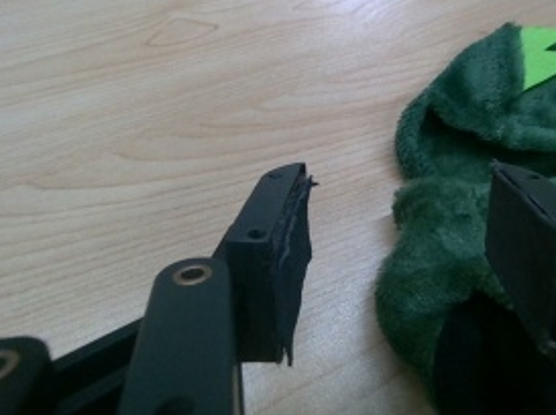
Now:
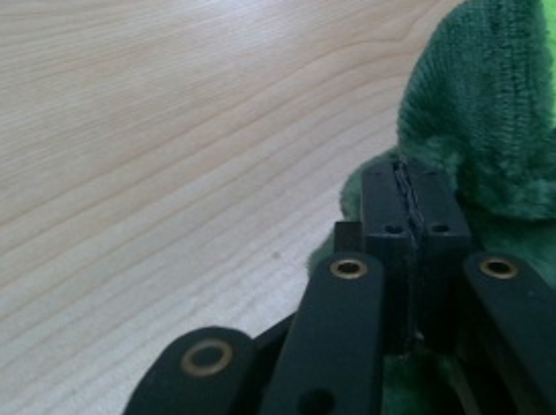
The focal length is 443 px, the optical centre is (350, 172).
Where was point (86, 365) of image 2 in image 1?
out of view
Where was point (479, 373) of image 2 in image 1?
on the gripper
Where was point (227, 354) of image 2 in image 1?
on the gripper
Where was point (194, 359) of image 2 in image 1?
on the gripper
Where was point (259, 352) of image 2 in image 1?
on the gripper
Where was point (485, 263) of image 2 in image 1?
on the gripper
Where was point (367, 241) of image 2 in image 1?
on the gripper
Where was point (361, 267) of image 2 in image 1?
on the gripper
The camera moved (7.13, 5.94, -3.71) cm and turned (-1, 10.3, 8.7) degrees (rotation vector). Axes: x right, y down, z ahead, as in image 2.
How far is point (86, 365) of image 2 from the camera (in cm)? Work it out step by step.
Same point in image 1: out of view, so can't triangulate
Estimated depth ≈ 13.3 cm
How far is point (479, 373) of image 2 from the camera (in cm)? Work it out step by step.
Same point in image 1: it moves with the camera, so can't triangulate
Estimated depth ≈ 6.9 cm
